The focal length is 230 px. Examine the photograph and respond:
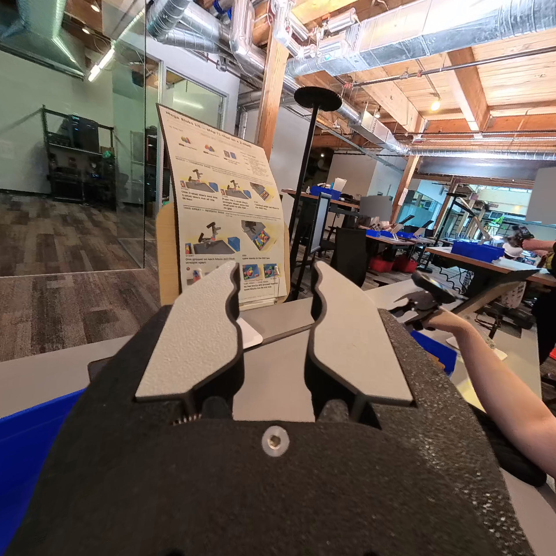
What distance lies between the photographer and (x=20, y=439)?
275 mm

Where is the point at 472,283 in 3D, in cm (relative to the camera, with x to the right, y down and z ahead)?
(146.7, 3.8, 176.2)

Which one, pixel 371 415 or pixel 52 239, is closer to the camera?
pixel 371 415

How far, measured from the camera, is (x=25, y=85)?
4.260 m

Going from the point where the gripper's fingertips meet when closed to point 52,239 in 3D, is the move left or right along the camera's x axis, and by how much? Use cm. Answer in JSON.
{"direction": "left", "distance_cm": 289.7}

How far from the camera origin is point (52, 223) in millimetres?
3596

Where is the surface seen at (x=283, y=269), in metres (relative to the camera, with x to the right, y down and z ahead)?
(0.014, -0.023, 0.638)

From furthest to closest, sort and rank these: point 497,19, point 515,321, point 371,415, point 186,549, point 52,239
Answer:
point 52,239 > point 497,19 > point 515,321 > point 371,415 > point 186,549

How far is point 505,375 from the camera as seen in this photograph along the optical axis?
1.642 ft

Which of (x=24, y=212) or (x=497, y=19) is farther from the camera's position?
(x=24, y=212)

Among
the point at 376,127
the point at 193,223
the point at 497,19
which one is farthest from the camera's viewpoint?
the point at 376,127

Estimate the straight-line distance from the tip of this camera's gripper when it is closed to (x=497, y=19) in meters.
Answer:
2.904

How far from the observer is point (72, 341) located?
146.1 cm

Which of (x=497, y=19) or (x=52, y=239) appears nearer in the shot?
(x=497, y=19)

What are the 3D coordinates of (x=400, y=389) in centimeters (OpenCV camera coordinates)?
(3.4, 3.1, 6.4)

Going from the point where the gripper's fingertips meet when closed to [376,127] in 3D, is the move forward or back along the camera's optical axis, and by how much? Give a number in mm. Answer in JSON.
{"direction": "forward", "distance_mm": 4644}

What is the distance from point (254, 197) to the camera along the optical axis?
1.892 feet

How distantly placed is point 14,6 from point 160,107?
6346mm

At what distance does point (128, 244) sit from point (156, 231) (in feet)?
11.472

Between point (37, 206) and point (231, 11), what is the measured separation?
15.125 ft

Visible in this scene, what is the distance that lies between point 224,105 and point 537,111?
18.520 ft

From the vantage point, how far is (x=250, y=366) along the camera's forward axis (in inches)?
21.99

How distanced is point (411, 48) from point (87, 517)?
10.814ft

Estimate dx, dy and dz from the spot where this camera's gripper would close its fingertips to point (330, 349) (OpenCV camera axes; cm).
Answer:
(1.8, 3.1, -6.9)

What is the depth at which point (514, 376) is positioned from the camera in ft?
1.651

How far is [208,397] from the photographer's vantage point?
0.066 meters

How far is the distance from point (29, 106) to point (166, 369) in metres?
7.124
